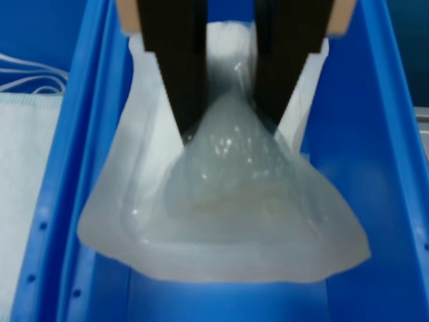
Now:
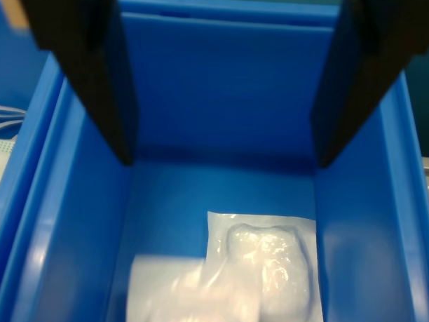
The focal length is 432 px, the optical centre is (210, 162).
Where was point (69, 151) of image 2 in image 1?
[115, 82]
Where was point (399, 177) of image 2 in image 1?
[387, 95]
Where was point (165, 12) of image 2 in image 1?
out of view
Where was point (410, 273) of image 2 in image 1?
[398, 164]
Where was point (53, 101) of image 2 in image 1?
[96, 41]
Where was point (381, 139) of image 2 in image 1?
[371, 68]
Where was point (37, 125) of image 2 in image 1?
[87, 60]
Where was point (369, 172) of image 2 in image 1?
[360, 98]
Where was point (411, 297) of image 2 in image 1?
[400, 182]
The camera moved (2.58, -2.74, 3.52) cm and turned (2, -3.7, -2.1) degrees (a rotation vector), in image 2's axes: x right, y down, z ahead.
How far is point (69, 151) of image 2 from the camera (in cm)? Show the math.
Match in image 1: (115, 82)
Lens distortion: small
Corrected for the turn = (115, 82) rotated by (-2, 3.7, 2.1) degrees = (147, 95)
Parallax in x = 147 - 69 = 78 px
Pixels from centre = 147 - 210 = -63 px
Depth = (focal length × move right - pixels from centre × move ahead) / parallax = (432 × 2.58 - (-63) × 3.52) / 78 = (1114.56 - (-221.76)) / 78 = 1336.32 / 78 = 17.1 cm
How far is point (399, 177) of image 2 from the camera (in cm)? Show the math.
Match in image 1: (387, 95)
Lens distortion: small
Corrected for the turn = (387, 95) rotated by (-2, 3.7, 2.1) degrees = (422, 116)
Parallax in y = 116 - 177 = -61 px
Pixels from centre = 116 - 162 = -46 px
Depth = (focal length × move down - pixels from centre × move ahead) / parallax = (432 × (-2.74) - (-46) × 3.52) / (-61) = (-1183.68 - (-161.92)) / (-61) = -1021.76 / (-61) = 16.8 cm
